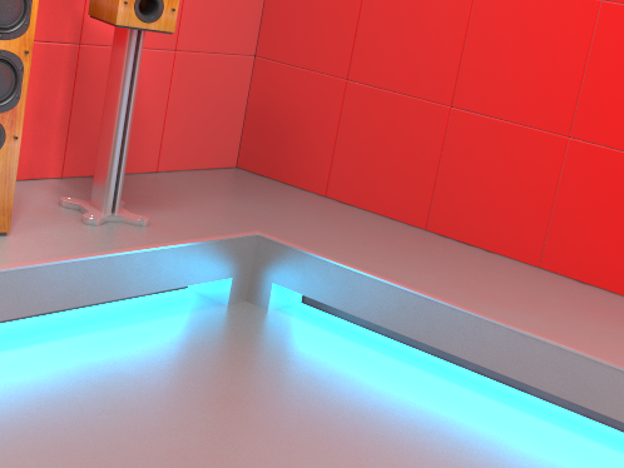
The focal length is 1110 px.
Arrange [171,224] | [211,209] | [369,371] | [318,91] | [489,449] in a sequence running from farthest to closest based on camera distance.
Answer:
[318,91]
[211,209]
[171,224]
[369,371]
[489,449]

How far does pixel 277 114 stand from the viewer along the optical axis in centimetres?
478

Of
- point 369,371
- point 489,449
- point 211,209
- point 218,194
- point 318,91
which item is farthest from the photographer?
point 318,91

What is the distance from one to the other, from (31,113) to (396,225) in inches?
57.0

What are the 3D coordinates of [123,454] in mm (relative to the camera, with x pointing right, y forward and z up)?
(-442, 2632, -518)

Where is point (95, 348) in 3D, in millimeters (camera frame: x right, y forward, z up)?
(-626, 3248, -332)

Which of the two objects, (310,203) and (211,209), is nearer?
(211,209)

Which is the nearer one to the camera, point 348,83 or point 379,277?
point 379,277

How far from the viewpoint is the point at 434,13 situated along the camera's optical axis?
4280mm

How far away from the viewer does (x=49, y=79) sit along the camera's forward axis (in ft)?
13.0

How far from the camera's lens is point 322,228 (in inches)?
162

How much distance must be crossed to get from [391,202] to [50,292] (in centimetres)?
171

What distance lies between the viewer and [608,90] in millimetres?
3895

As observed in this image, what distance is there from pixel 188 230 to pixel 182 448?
3.77 ft

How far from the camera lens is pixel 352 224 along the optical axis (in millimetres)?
4263

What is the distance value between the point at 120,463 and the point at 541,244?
2.05 m

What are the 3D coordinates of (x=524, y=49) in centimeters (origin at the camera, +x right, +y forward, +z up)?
(78, 407, 68)

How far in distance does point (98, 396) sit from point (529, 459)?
3.83 feet

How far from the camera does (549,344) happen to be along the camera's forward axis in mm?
3250

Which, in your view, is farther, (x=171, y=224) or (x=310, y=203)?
(x=310, y=203)

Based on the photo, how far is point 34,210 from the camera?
3629 mm

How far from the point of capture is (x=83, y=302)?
328cm

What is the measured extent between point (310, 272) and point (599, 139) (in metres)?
1.15
